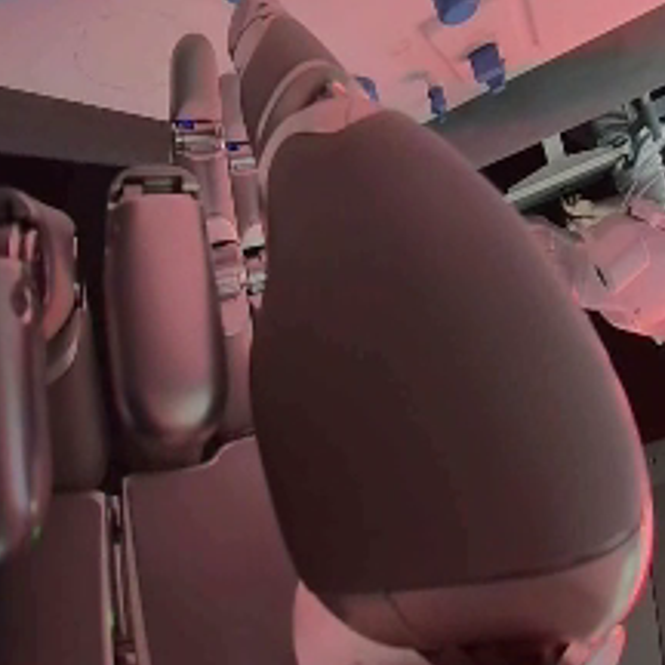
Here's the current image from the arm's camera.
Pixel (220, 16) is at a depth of sixteen centimetres.
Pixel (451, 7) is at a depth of twelve centimetres.
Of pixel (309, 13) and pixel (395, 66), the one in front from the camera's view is pixel (309, 13).
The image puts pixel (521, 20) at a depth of twenty-two centimetres.
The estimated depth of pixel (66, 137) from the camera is twenty-three centimetres.
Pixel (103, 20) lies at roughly fourteen centimetres from the camera.
